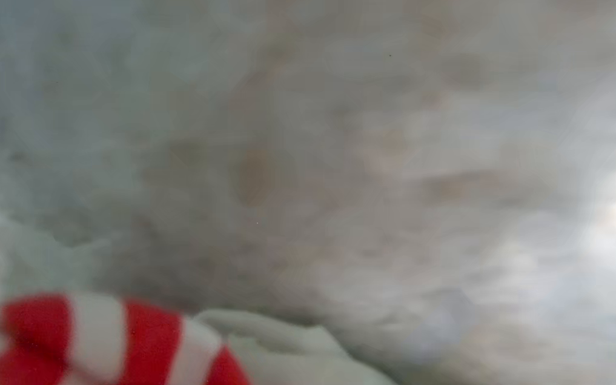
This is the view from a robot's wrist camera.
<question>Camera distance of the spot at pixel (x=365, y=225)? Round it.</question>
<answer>I'd say 6 centimeters.</answer>
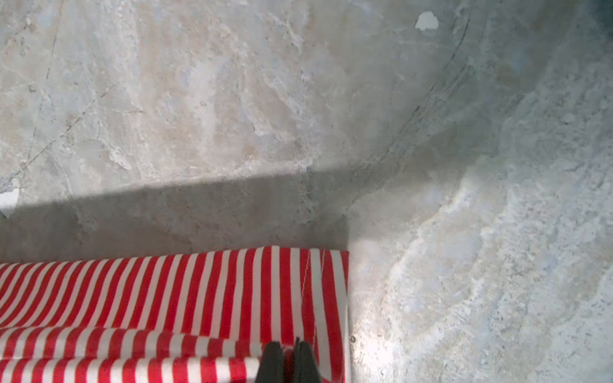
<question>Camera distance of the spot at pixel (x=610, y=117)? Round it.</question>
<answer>I'd say 13 centimeters.</answer>
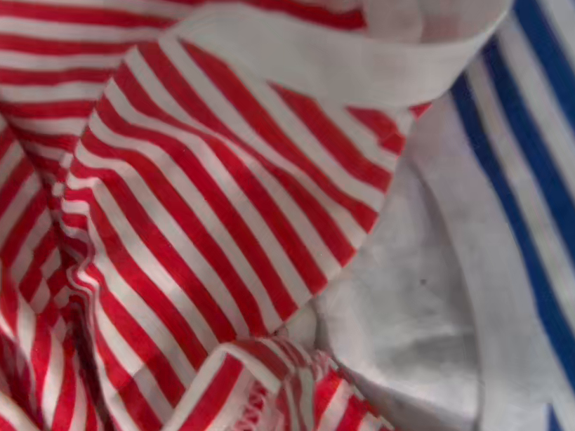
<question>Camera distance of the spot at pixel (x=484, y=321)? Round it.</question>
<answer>I'd say 12 centimeters.</answer>
